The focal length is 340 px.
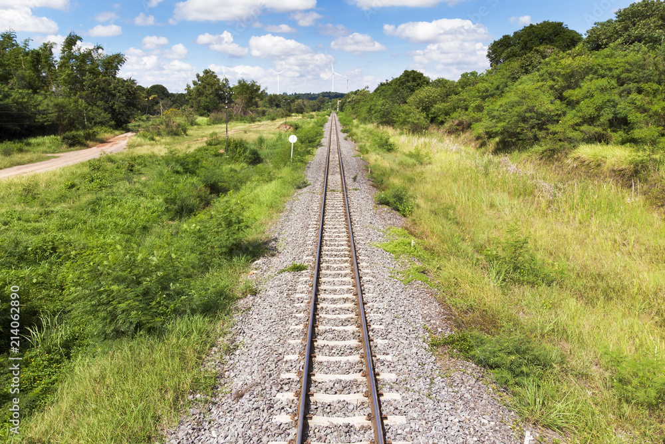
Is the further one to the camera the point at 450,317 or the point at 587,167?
the point at 587,167

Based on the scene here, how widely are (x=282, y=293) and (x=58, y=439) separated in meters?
3.83

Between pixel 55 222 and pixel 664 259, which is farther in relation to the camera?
pixel 55 222

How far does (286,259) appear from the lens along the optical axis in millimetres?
8391

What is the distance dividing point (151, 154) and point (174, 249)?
69.5 ft

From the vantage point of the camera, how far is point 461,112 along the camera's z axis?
28.4 meters

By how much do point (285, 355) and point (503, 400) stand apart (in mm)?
2982

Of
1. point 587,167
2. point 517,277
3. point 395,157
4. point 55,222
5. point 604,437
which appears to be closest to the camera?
point 604,437

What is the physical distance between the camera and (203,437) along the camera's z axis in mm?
3760

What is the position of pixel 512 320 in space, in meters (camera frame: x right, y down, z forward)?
(3.00, 1.64, 5.64)

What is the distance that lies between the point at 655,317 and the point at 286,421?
6142 millimetres

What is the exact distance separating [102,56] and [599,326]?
62.2 metres

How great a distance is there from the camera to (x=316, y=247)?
8.98 m

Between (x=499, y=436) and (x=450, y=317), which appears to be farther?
(x=450, y=317)

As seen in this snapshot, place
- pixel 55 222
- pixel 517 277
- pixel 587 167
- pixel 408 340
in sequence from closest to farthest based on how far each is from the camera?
pixel 408 340 < pixel 517 277 < pixel 55 222 < pixel 587 167

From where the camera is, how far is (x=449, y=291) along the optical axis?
6.83 m

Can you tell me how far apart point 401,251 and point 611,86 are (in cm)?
1561

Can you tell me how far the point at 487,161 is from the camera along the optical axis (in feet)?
49.6

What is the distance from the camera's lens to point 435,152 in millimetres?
21141

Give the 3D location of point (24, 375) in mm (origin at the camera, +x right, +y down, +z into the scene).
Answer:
(-4385, 2186, 4801)

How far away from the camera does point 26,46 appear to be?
142 ft

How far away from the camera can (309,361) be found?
4891 mm

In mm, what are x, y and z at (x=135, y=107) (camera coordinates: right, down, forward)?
(-28154, -16387, 48344)
